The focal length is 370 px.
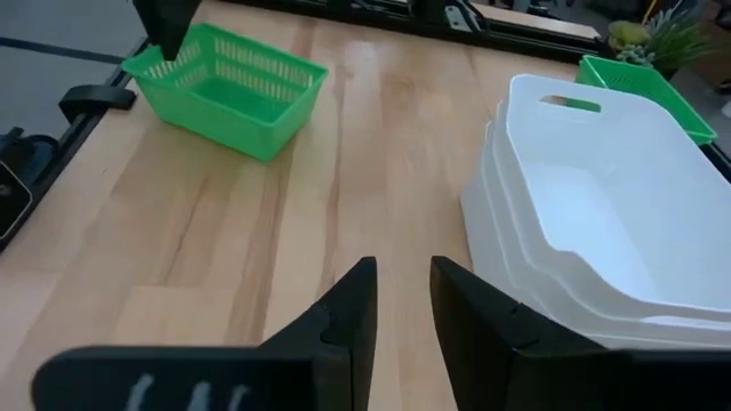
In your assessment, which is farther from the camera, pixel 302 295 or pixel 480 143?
pixel 480 143

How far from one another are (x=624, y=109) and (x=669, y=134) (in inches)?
1.54

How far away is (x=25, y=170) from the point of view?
27.6 centimetres

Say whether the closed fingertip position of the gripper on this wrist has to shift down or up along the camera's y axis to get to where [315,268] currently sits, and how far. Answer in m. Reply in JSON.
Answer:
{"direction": "down", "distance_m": 0.028}

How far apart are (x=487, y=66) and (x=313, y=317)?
0.568 m

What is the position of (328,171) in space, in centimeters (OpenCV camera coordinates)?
(-3.6, -3.5, 35.3)

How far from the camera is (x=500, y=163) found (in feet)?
0.897

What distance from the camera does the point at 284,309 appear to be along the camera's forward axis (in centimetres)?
26.0

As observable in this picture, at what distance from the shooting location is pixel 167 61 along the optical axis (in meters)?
0.345

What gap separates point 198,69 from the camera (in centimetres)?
38.9

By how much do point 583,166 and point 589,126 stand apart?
0.146ft

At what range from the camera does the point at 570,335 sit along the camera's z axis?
62 millimetres

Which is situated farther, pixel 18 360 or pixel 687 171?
pixel 687 171

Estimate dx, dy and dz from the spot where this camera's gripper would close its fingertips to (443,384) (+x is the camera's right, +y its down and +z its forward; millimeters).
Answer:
(41, 99, 138)

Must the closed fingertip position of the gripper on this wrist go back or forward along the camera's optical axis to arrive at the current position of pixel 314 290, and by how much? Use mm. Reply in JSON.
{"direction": "forward", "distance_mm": 164}

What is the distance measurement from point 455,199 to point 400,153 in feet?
0.249

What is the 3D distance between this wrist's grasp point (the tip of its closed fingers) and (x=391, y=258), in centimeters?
19.6

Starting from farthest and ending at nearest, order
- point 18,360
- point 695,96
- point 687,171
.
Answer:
point 695,96, point 687,171, point 18,360

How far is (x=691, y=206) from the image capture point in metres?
0.254

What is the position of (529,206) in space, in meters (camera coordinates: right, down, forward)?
(0.099, -0.001, 0.226)

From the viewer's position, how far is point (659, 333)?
0.197 m

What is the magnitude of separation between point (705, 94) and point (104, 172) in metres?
3.674

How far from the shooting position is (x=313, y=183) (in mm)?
341

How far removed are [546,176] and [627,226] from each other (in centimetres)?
8.0

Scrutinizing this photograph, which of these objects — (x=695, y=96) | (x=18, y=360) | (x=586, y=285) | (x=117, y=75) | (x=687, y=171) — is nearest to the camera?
(x=586, y=285)

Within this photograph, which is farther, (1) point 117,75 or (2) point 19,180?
(1) point 117,75

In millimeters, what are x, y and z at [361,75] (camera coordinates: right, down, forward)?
(-6, -169, 473)
